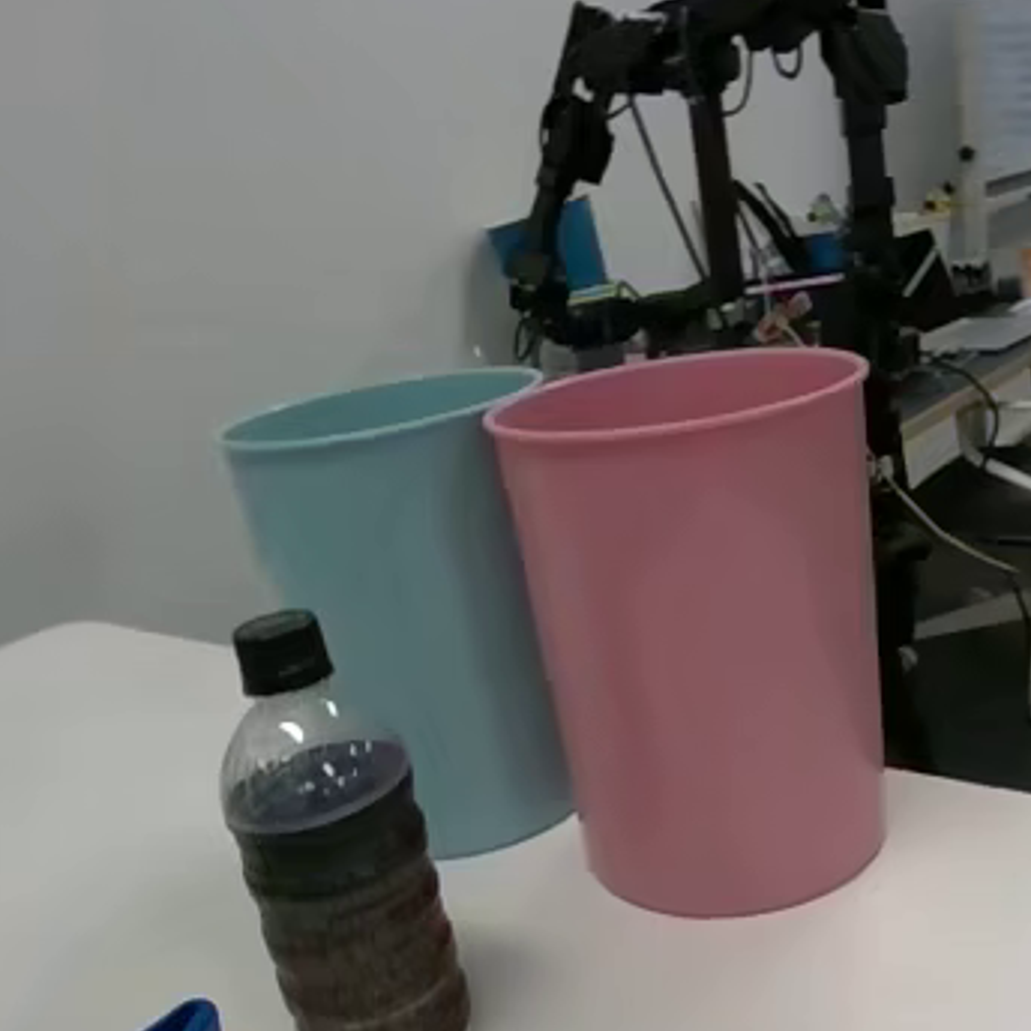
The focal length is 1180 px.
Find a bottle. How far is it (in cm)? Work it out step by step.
Location: (331, 837)
Edges: (247, 876), (421, 820)
Apparent size = sqrt((421 - 247)^2 + (876 - 820)^2) = 183 px
True size: about 6.4 cm
Depth = focal length * true size / apparent size = 1180 * 6.4 / 183 = 41.3 cm
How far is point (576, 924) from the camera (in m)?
0.537
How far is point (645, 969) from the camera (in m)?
0.499
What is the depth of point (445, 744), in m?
0.578
